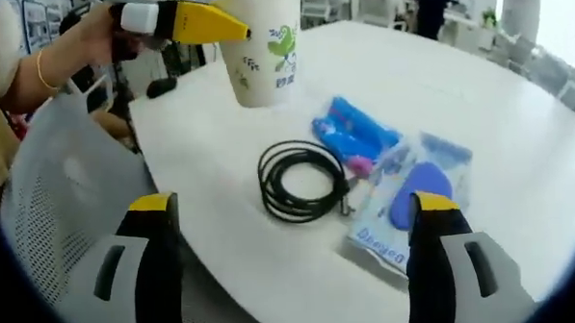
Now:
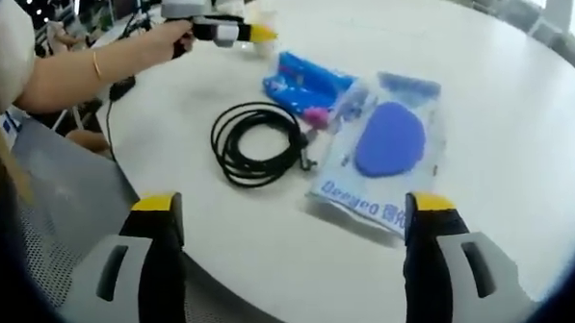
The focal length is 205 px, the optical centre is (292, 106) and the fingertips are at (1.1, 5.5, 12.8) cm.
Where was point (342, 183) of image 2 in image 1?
[376, 232]
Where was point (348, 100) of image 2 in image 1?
[391, 156]
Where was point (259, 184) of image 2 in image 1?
[298, 220]
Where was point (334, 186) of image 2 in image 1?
[368, 233]
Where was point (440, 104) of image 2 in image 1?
[470, 169]
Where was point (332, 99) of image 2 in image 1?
[377, 152]
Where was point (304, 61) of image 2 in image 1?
[355, 108]
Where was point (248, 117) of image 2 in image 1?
[296, 154]
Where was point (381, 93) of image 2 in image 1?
[421, 152]
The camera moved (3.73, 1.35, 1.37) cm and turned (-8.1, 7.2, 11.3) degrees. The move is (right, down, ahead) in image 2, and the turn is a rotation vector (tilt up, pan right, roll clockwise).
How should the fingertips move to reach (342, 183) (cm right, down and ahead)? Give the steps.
Match in image 1: (376, 232)
Lens distortion: too large to triangulate
Estimated depth: about 18.0 cm
Right of the camera: about 4.7 cm
Down from the camera: about 7.2 cm
From the fingertips = (right, down, depth) - fingertips = (4.7, 7.2, 18.0) - (1.1, 5.5, 12.8) = (3.6, 1.7, 5.2) cm
Between the fingers? no
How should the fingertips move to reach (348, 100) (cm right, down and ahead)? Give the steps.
Match in image 1: (391, 156)
Lens distortion: too large to triangulate
Estimated depth: about 24.7 cm
Right of the camera: about 7.0 cm
Down from the camera: about -0.8 cm
From the fingertips = (right, down, depth) - fingertips = (7.0, -0.8, 24.7) - (1.1, 5.5, 12.8) = (5.9, -6.3, 11.9) cm
Between the fingers? no
